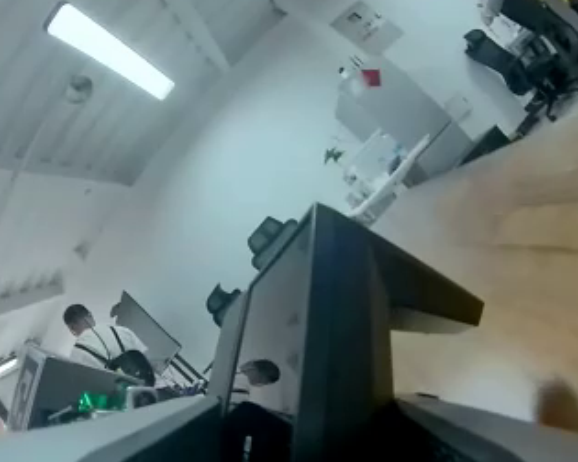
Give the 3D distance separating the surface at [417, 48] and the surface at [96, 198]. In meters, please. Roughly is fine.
about 3.5 m
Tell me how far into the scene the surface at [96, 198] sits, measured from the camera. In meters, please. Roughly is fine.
about 2.7 m
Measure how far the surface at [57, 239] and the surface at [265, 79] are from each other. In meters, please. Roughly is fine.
about 2.7 m
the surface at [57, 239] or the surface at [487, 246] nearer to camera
the surface at [487, 246]
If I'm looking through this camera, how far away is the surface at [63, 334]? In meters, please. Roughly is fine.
about 3.0 m
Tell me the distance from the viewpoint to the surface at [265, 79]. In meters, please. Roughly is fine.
about 2.5 m
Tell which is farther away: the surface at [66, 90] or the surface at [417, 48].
the surface at [417, 48]
